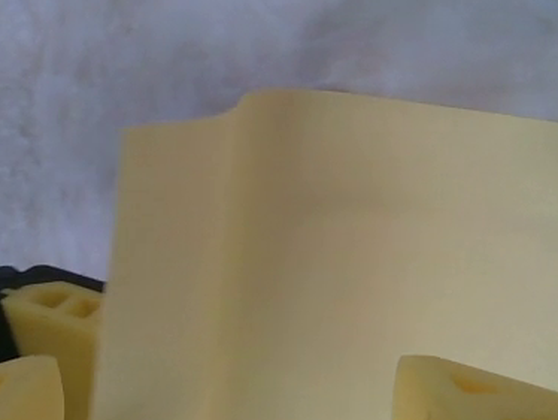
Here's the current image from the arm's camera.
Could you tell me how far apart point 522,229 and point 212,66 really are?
13 centimetres.

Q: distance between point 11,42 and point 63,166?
14 centimetres.

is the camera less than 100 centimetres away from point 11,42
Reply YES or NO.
YES.

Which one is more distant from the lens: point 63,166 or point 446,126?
Point 63,166.

